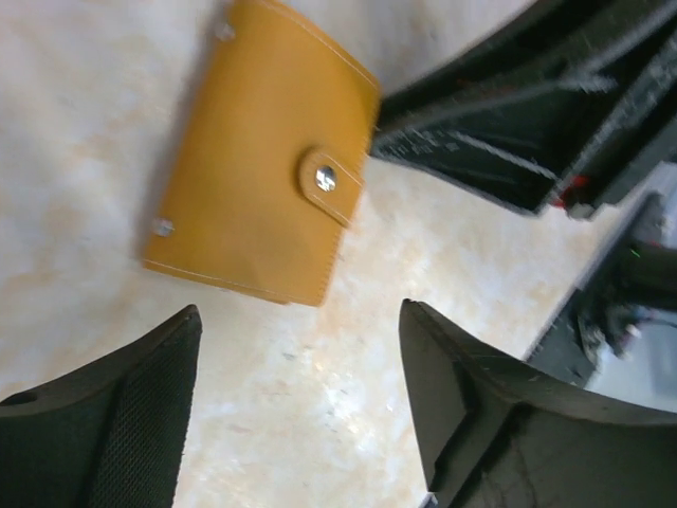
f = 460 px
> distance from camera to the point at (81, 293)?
approx. 15.0cm
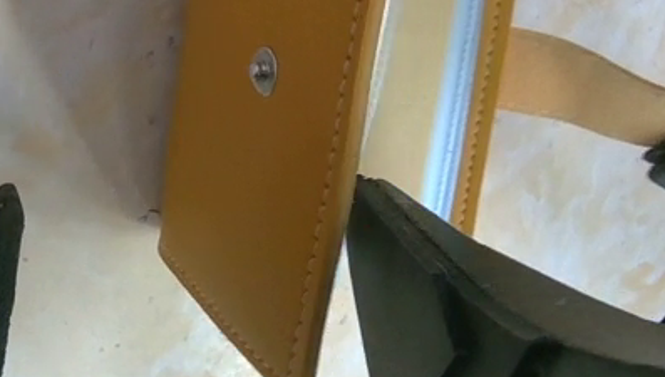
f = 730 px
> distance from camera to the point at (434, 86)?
approx. 17.2cm
